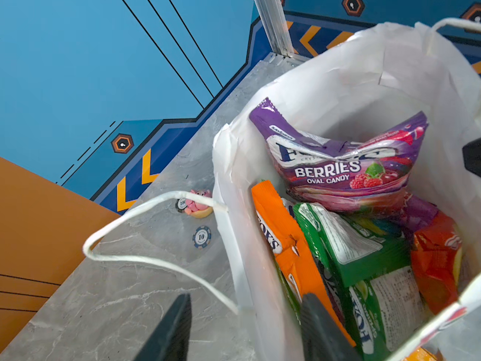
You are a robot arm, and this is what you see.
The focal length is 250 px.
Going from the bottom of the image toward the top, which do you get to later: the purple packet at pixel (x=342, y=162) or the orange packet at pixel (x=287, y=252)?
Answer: the purple packet
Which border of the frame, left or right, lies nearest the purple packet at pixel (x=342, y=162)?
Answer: right
